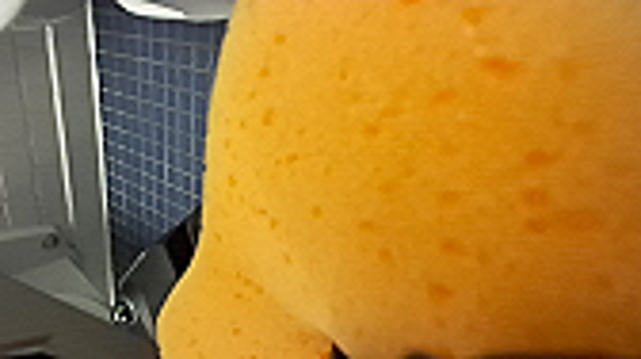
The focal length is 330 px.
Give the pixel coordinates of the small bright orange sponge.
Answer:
[429, 173]

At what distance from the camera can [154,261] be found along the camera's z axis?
50.1 cm

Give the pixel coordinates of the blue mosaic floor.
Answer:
[158, 124]

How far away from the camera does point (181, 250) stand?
50.0cm
